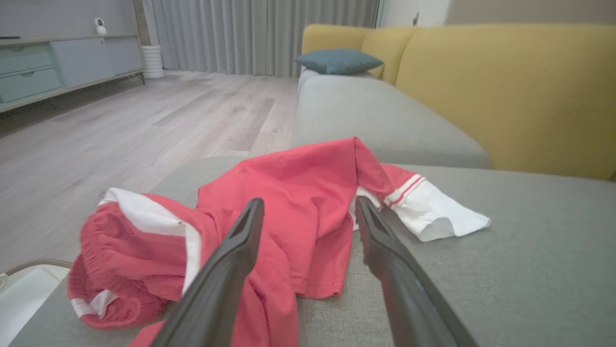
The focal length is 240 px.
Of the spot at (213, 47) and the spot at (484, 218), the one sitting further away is the spot at (213, 47).
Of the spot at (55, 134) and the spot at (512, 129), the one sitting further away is the spot at (55, 134).
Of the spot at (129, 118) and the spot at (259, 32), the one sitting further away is the spot at (259, 32).
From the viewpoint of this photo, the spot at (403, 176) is 0.39 m away.
